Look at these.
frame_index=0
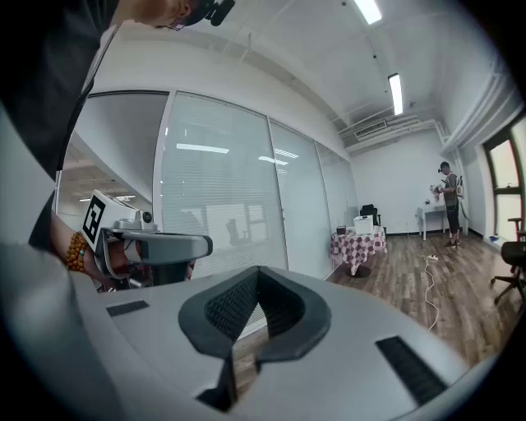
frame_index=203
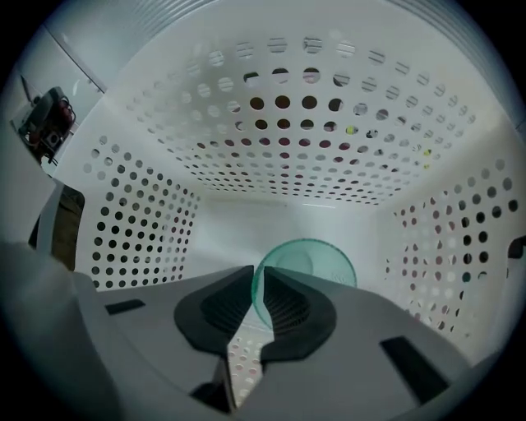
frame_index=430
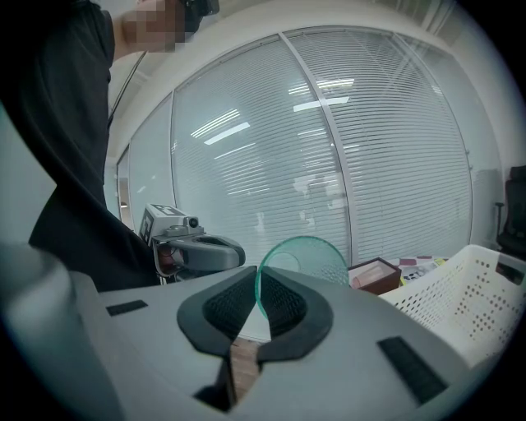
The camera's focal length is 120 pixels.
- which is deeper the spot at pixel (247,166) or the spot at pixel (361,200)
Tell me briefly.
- The more distant is the spot at pixel (247,166).
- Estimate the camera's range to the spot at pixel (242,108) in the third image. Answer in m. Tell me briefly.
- About 0.63 m from the camera.
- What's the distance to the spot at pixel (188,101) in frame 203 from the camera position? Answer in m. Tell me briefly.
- 0.07 m.
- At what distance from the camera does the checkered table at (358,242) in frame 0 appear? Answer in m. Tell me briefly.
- It's 1.39 m away.
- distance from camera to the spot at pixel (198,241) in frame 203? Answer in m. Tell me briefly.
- It's about 0.21 m away.
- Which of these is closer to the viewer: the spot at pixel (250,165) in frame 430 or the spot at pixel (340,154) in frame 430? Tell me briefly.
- The spot at pixel (340,154) in frame 430 is closer to the camera.
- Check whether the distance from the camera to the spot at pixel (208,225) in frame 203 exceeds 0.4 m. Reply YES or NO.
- NO.
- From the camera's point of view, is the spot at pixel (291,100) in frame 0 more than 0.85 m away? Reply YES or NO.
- YES.
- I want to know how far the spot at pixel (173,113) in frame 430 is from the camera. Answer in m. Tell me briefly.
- About 0.83 m from the camera.
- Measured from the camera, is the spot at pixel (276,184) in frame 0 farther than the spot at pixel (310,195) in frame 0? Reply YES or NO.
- NO.
